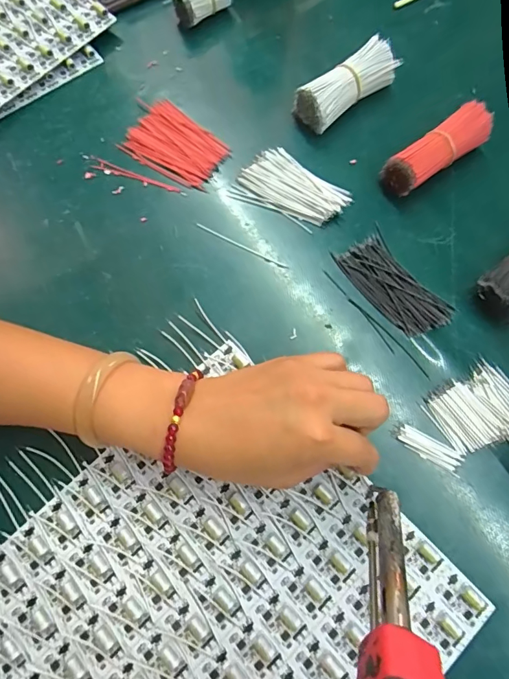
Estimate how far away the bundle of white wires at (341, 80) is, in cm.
37.1
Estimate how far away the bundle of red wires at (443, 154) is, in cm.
35.1
